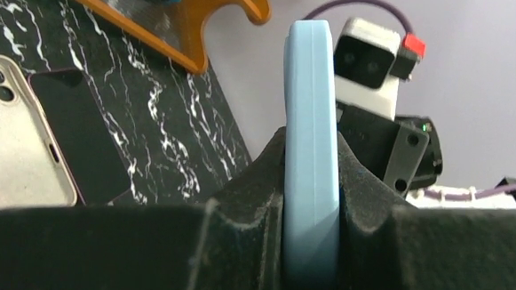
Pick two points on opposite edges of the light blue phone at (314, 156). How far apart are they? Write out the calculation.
Real size ≈ 1.2 cm
Edge pixels: (285, 156), (337, 156)
Apparent size = 337 − 285 = 52 px
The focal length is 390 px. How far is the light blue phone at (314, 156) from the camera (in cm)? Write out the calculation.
Distance = focal length × real size / apparent size = 390 × 1.2 / 52 = 9.0 cm
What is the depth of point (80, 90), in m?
0.417
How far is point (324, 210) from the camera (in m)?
0.084
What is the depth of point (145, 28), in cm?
57.4
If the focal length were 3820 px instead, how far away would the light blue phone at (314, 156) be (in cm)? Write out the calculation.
Distance = focal length × real size / apparent size = 3820 × 1.2 / 52 = 88.2 cm
